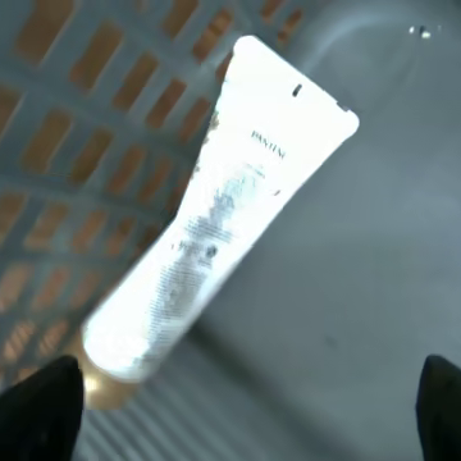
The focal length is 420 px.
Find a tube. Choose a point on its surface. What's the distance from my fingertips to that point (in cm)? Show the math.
Where the fingertips would meet: pixel (239, 379), depth ≈ 9.5 cm
Tube: pixel (281, 127), depth ≈ 20.7 cm
Ahead = object depth - fingertip depth = 20.7 - 9.5 = 11.2 cm
Right of the fingertips ≈ 1.9 cm
Down from the fingertips ≈ -8.6 cm
Straight-line distance = sqrt(ahead^2 + right^2 + down^2) = sqrt(11.2^2 + 1.9^2 + (-8.6)^2) = 14.2 cm
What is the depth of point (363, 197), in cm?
23.0
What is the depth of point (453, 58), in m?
0.213
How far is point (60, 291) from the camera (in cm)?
21.9
